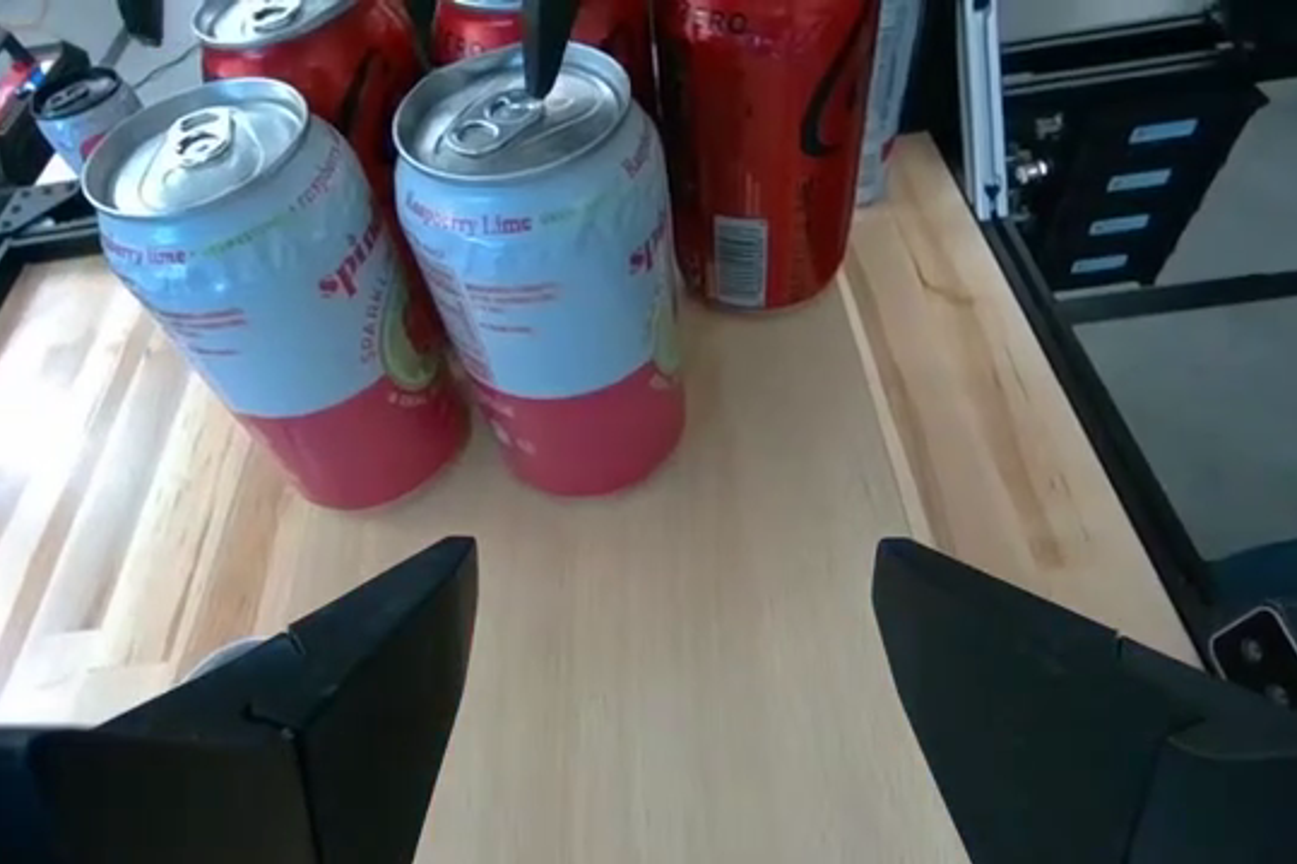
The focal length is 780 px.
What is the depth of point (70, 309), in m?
0.589
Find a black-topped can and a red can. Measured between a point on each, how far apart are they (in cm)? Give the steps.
Black-topped can: pixel (83, 104), depth ≈ 45.4 cm
Red can: pixel (761, 58), depth ≈ 20.9 cm
Offset in the image plane ≈ 36.5 cm
Depth offset = 45.4 − 20.9 = 24.5 cm
Total distance = √(offset in the image plane² + depth offset²) = √(36.5² + 24.5²) = 44.0 cm
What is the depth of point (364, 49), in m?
0.219
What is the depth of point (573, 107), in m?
0.175
